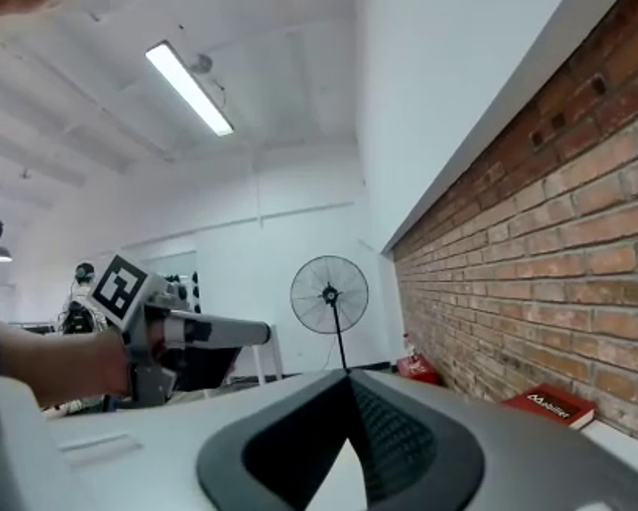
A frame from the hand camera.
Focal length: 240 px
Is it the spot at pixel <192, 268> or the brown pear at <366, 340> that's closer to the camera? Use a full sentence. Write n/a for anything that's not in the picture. n/a
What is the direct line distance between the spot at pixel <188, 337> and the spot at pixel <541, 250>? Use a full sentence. The distance of the spot at pixel <188, 337> from the spot at pixel <541, 250> is about 0.69 m.
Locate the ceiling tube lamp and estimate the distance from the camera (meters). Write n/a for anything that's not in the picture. <190, 88>, 1.68 m
